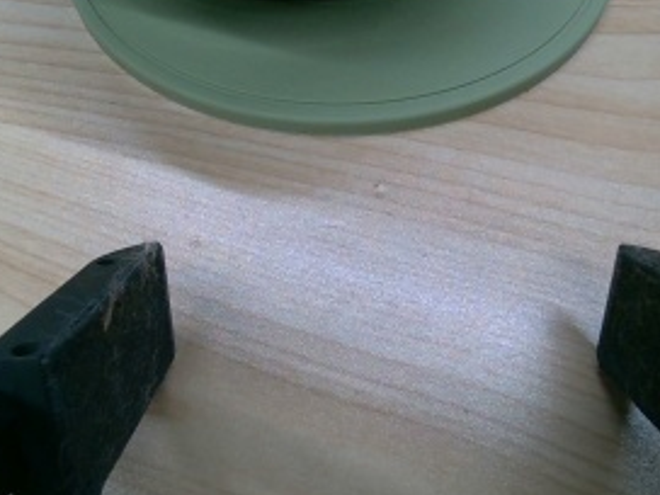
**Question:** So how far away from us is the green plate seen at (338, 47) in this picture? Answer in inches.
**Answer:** Somewhere near 5.3 in.

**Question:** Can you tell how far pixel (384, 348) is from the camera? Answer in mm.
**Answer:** Its depth is about 102 mm.

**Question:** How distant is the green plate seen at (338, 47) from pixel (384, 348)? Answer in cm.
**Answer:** The distance is about 7.7 cm.

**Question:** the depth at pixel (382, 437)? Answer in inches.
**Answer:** 3.7 in.

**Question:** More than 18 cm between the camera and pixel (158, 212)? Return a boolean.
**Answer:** False

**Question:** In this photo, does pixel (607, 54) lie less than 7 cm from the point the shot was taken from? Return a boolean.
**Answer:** False

